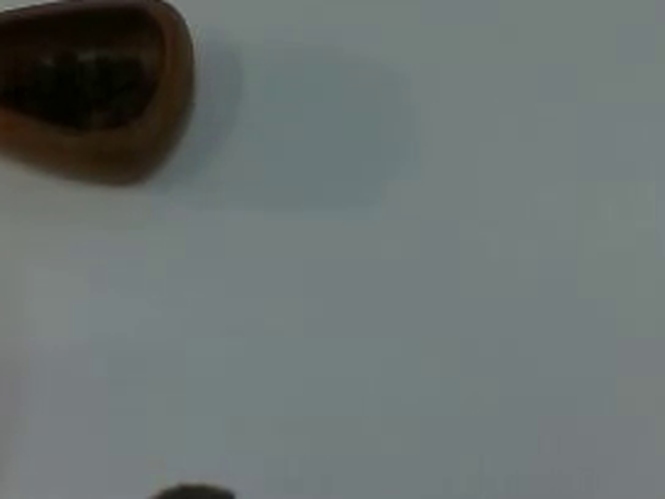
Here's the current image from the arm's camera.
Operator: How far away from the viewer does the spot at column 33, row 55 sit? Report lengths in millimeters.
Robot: It's 515 millimeters away.
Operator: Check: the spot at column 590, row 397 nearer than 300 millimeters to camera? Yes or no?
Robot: no
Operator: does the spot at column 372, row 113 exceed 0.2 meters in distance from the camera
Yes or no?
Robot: yes
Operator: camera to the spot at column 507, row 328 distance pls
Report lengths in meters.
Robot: Maybe 0.465 meters.
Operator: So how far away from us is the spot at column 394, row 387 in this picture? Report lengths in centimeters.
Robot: Somewhere near 45.3 centimeters.
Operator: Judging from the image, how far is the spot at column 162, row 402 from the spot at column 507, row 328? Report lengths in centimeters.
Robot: Straight line: 10.9 centimeters.
